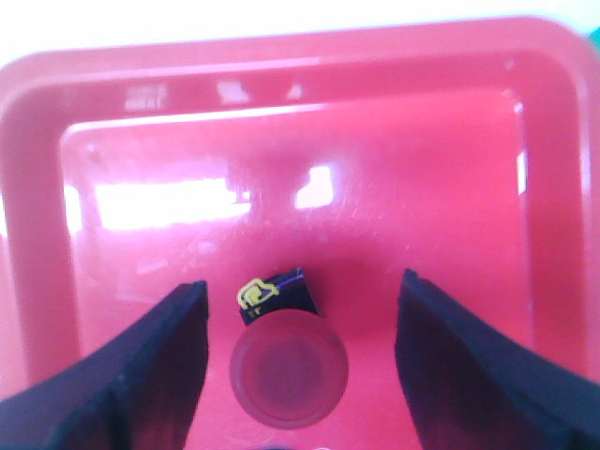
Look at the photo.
- Where along the depth axis is point <254, 262>, counting from the camera, in inches?
- ~8.6 inches
- Depth reading at point <391, 278>, in inches?
- ~8.8 inches
- Can you tell how far point <427, 224> is from the camera, in inches?
- ~8.7 inches
- Depth of point <378, 141> from the viewer, in inches?
- ~8.6 inches
- What's the distance to point <118, 301> from the camera position, in inches?
- ~8.5 inches
- How far off is point <432, 260> from whoever took this picture, in inches?
- ~8.8 inches
